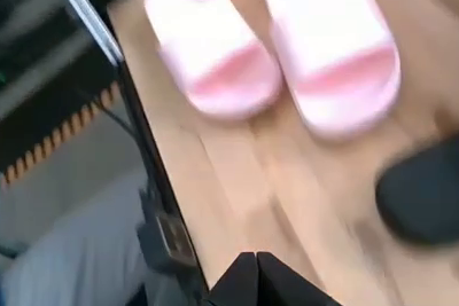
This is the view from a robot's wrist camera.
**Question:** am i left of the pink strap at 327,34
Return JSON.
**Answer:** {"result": true}

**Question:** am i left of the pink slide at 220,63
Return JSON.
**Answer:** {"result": false}

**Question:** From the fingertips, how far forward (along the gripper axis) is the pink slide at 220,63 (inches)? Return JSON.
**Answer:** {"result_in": 12.1}

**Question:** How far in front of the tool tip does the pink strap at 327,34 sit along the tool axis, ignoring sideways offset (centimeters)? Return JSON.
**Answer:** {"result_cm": 25.5}

